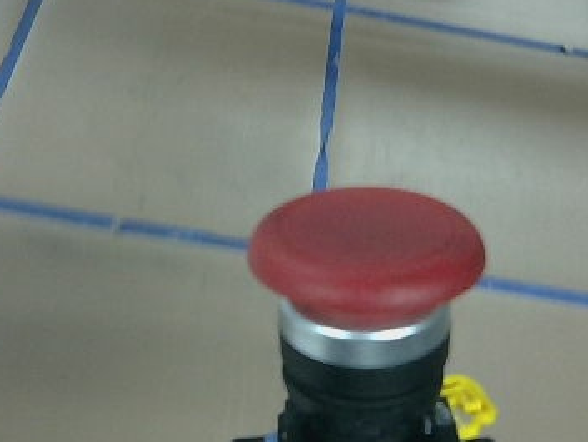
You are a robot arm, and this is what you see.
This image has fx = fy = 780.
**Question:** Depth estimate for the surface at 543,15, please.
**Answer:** 0.63 m

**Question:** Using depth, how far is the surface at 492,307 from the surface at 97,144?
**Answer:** 0.28 m

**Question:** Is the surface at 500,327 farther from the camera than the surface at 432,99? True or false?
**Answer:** false

